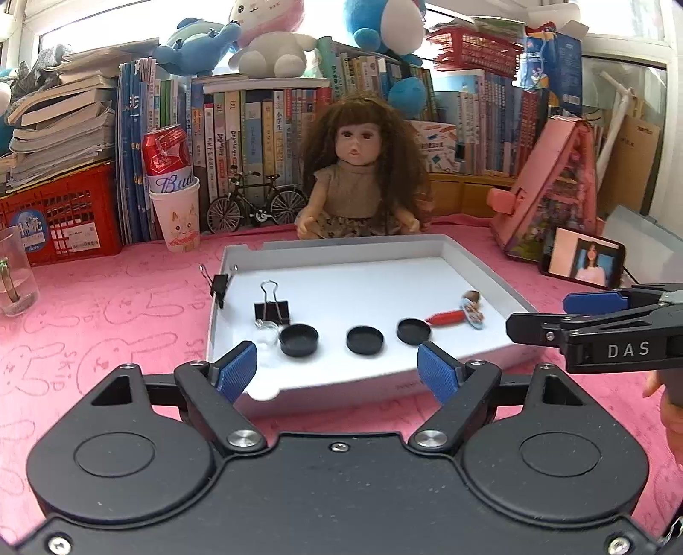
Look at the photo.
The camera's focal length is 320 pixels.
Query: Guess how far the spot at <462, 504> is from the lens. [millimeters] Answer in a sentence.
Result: The distance from the camera to the spot at <462, 504> is 40 mm.
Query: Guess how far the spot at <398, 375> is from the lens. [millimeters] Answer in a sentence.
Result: The distance from the camera to the spot at <398, 375> is 210 mm.
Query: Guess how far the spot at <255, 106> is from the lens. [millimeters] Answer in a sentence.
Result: The distance from the camera to the spot at <255, 106> is 468 mm.
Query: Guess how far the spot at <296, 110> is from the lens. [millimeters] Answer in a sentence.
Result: The distance from the camera to the spot at <296, 110> is 484 mm.
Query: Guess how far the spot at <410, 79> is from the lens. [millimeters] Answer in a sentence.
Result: The distance from the camera to the spot at <410, 79> is 494 mm.
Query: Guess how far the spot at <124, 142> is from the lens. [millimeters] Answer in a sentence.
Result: The distance from the camera to the spot at <124, 142> is 383 mm.
